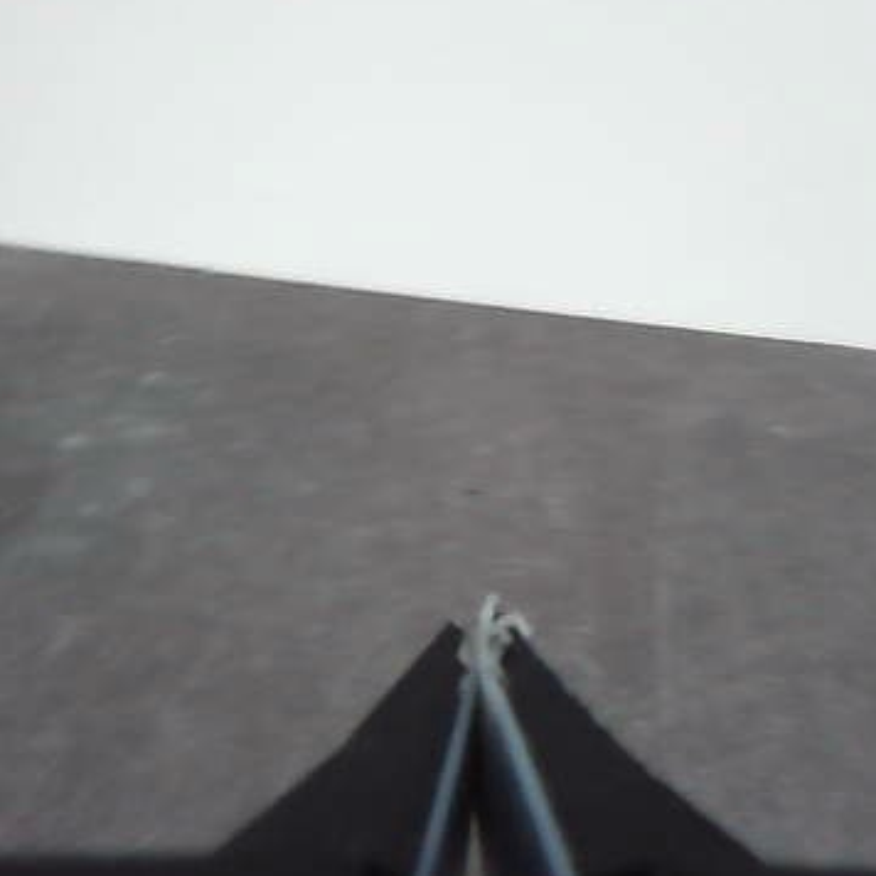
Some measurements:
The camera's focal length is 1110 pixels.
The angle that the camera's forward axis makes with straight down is 64°.
